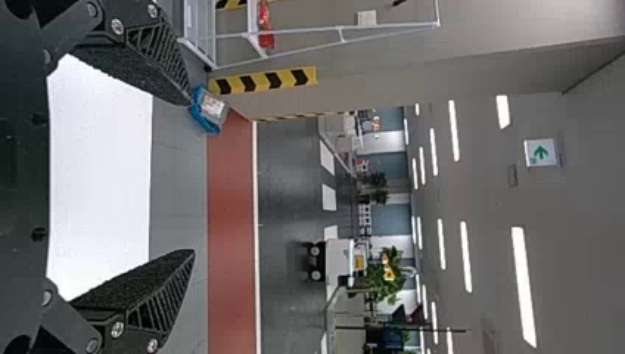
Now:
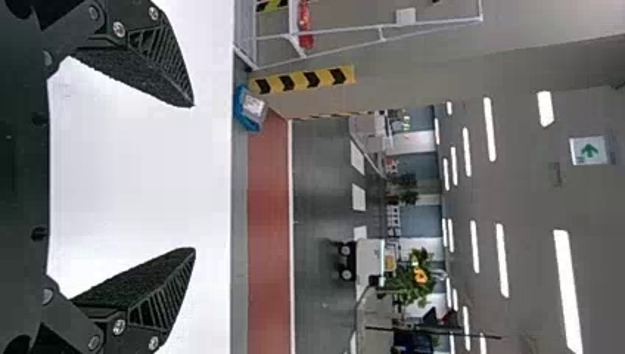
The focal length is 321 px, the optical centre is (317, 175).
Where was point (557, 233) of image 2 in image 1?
[515, 230]
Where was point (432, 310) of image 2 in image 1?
[401, 307]
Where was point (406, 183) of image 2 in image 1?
[376, 182]
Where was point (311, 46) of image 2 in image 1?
[272, 46]
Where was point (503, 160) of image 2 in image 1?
[466, 160]
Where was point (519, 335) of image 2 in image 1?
[482, 328]
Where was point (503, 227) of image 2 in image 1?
[466, 225]
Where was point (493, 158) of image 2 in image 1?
[457, 158]
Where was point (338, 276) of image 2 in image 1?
[307, 277]
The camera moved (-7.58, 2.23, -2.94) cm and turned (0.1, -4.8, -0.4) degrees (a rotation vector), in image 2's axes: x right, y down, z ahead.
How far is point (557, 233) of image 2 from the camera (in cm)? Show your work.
Match in image 1: (515, 230)
Lens distortion: small
With the camera's turn undone = (515, 230) rotated by (-0.1, 4.8, 0.4) degrees = (554, 235)
Disparity in x = 554 - 557 = -3 px, too small to triangulate
Depth by eye ~ 345.0 cm
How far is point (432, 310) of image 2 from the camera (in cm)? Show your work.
Match in image 1: (401, 307)
Lens distortion: small
With the camera's turn undone = (401, 307) rotated by (-0.1, 4.8, 0.4) degrees = (430, 312)
Disparity in x = 430 - 432 = -2 px, too small to triangulate
Depth by eye ~ 613.0 cm
